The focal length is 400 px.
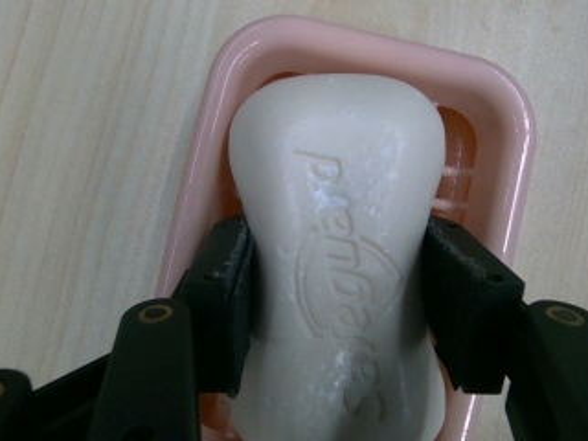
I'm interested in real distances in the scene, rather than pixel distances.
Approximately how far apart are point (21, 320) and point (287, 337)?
0.347 feet

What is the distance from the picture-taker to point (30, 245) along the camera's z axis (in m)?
0.131

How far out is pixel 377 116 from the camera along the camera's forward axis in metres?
0.076

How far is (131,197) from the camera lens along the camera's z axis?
0.431 feet

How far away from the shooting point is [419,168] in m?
0.078

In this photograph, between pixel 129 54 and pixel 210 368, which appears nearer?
pixel 210 368

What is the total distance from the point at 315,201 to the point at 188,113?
0.250 feet

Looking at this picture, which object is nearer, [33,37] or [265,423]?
[265,423]

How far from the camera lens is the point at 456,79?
10.0 centimetres

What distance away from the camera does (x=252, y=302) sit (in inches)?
3.25

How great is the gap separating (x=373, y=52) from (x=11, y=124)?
11.8 cm

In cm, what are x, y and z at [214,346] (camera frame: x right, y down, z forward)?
(-1.4, 2.2, 7.1)

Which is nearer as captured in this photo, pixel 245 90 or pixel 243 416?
pixel 243 416

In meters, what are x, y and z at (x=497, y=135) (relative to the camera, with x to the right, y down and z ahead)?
(0.052, -0.022, 0.101)

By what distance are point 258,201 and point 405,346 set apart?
39 mm

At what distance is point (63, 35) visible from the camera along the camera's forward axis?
13.2cm

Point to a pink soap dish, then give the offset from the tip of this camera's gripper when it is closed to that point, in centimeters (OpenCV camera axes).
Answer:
(498, 129), offset (4.1, -3.1, -1.3)

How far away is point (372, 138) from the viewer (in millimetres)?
75
